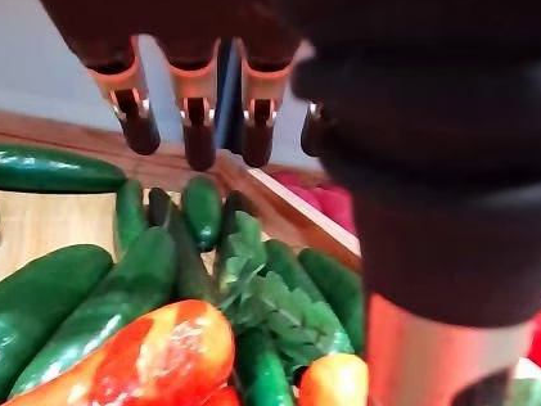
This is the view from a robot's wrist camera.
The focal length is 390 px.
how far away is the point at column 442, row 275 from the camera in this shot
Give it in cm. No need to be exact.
6 cm.

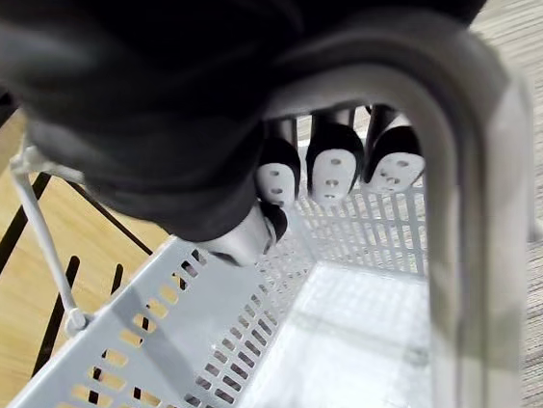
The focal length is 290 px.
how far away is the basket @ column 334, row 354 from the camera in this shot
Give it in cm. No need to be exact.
32 cm.

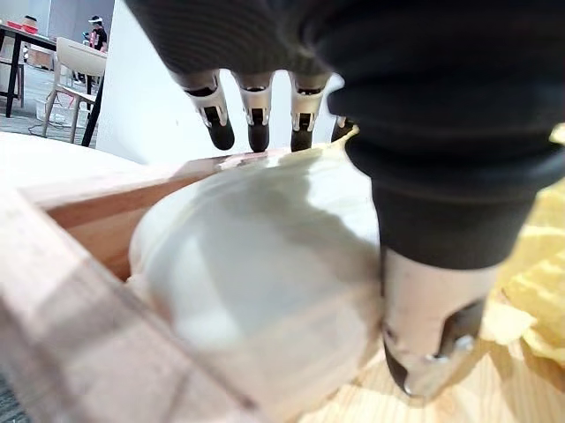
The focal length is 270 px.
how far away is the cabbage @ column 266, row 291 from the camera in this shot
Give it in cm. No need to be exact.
8 cm.

